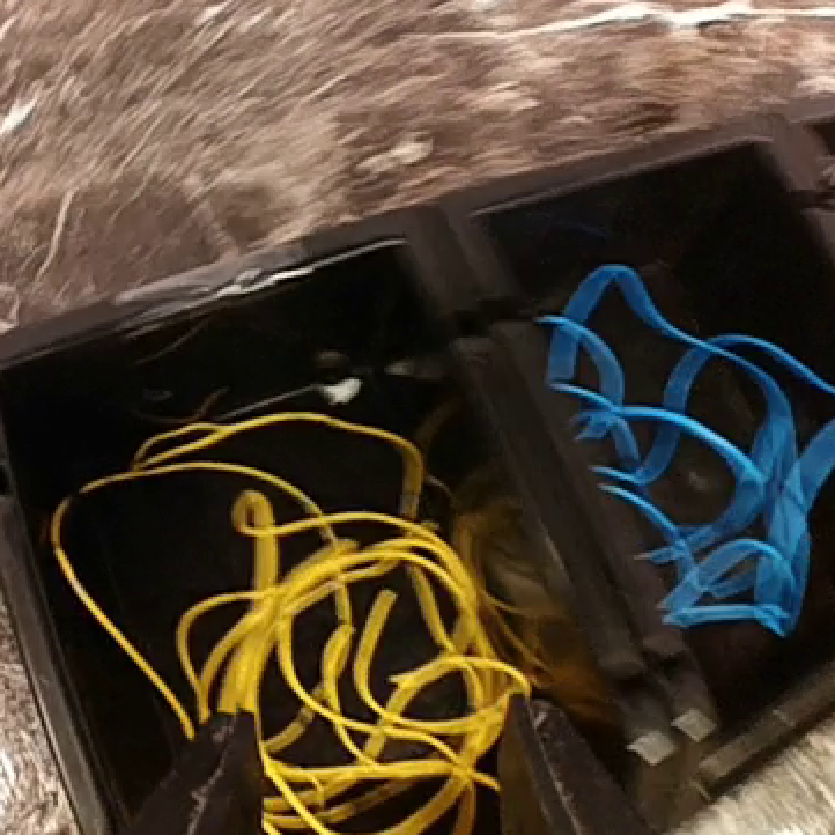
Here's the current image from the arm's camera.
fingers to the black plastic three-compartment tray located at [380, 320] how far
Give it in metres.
0.142 m
